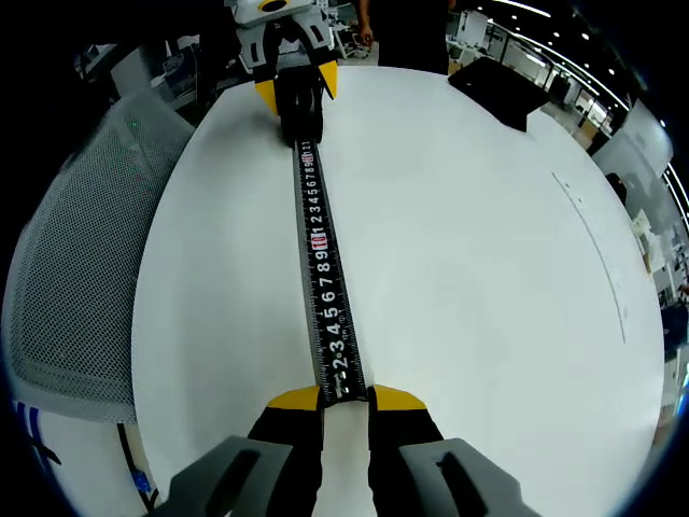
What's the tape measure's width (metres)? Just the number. 0.026
